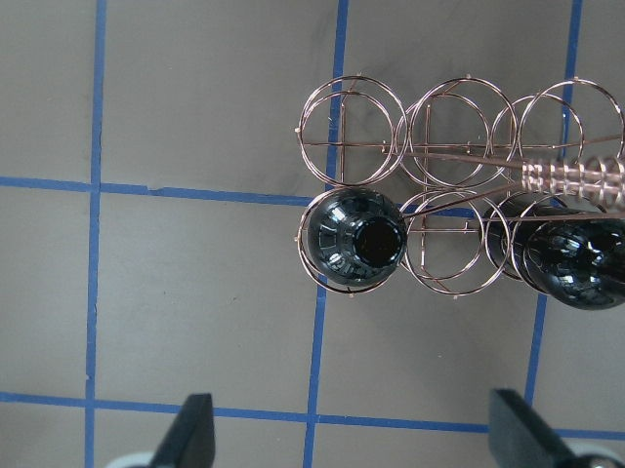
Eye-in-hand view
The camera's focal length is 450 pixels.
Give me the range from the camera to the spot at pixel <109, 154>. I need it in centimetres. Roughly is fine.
47
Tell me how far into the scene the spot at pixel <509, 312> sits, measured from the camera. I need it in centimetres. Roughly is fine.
49
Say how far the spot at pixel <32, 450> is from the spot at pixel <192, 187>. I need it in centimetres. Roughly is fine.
35
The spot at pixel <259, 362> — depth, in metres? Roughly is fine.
0.49
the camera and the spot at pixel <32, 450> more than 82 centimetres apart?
no
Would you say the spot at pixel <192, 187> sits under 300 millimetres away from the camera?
no
